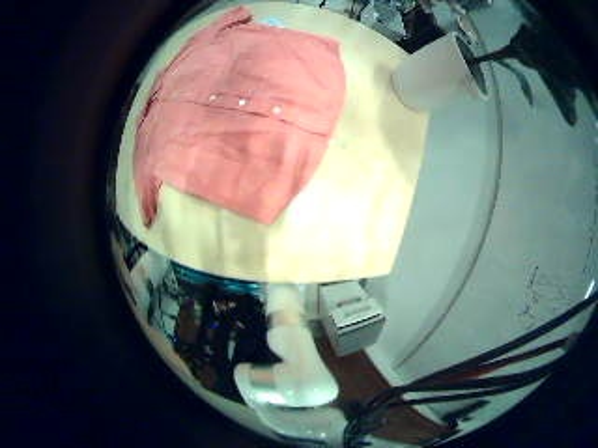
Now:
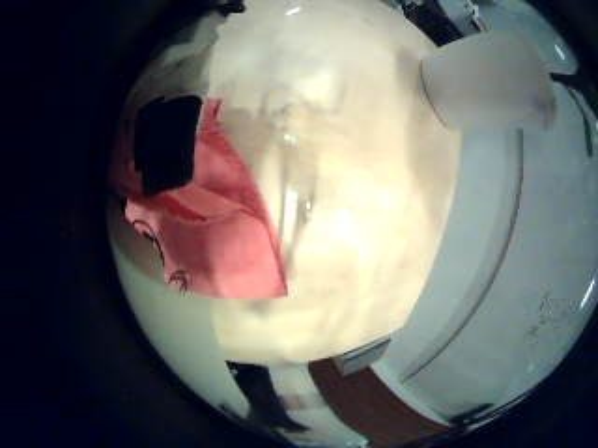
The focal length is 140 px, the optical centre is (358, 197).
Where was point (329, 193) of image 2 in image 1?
[334, 136]
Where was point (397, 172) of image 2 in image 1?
[372, 133]
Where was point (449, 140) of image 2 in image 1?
[417, 122]
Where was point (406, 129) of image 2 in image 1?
[379, 111]
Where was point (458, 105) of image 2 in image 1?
[413, 95]
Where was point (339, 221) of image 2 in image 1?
[338, 151]
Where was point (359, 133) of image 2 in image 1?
[351, 111]
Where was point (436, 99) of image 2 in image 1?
[401, 93]
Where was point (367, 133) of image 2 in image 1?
[355, 111]
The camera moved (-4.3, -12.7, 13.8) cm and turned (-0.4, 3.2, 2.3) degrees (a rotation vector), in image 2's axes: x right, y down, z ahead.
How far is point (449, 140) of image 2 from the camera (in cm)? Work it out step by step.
Match in image 1: (417, 122)
Lens distortion: too large to triangulate
Estimated depth ≈ 25.0 cm
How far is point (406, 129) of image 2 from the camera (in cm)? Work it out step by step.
Match in image 1: (379, 111)
Lens distortion: too large to triangulate
Estimated depth ≈ 18.3 cm
